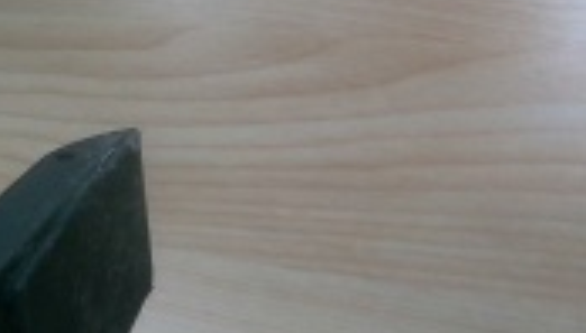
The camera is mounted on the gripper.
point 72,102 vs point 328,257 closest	point 328,257
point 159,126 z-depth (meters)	0.215
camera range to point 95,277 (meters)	0.087
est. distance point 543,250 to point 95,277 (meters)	0.111
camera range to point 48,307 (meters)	0.075
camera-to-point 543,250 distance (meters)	0.163
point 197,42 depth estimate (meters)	0.239
